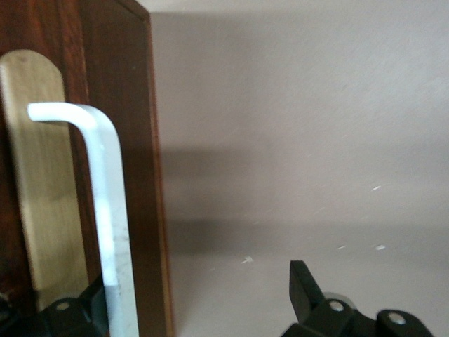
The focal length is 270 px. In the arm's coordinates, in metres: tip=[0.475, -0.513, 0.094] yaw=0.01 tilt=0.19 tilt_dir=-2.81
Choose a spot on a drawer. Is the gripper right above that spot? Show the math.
Drawer: at (119, 84)
Spot straight below the gripper: (235, 219)
Offset right in the image ~ -0.074 m
Offset up in the image ~ 0.120 m
Image right, in the arm's axes = (cos(yaw), sin(yaw)) = (cos(0.01), sin(0.01)) = (1.000, 0.010)
Image up, in the arm's axes = (-sin(yaw), cos(yaw)) = (-0.010, 1.000)
Move = offset right * image right + offset up * image up = -0.074 * (1.000, 0.010) + 0.120 * (-0.010, 1.000) = (-0.075, 0.119) m
New position = tip + move = (0.475, -0.513) + (-0.075, 0.119) = (0.400, -0.394) m
Length of the move = sqrt((-0.075)**2 + 0.119**2) = 0.141 m
Lined up (within 0.02 m)? 0.141 >= 0.02, so no
